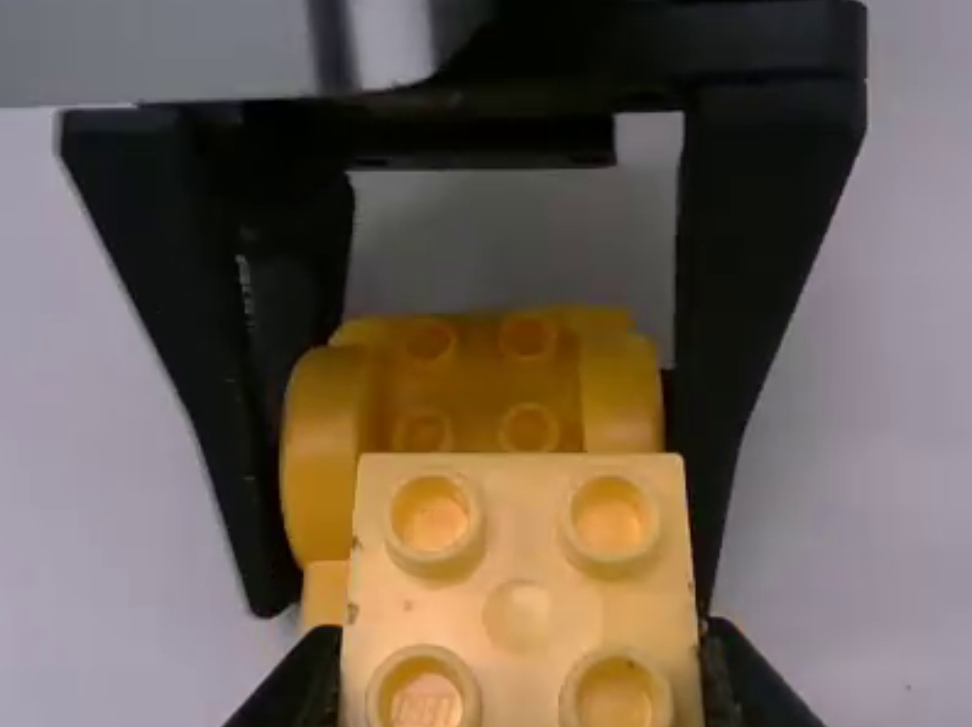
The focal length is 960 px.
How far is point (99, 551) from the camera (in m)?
0.17
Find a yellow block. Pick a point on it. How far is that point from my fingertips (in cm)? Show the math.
Where the fingertips would meet: pixel (519, 676), depth ≈ 9.5 cm
Yellow block: pixel (522, 723), depth ≈ 8.1 cm
Ahead = object depth − fingertip depth = 8.1 − 9.5 = -1.4 cm
Right of the fingertips ≈ 0.0 cm
Down from the fingertips ≈ -0.1 cm
Distance = √(ahead² + right² + down²) = √((-1.4)² + 0.0² + (-0.1)²) = 1.4 cm
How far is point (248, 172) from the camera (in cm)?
12.9
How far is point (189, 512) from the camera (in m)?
0.17
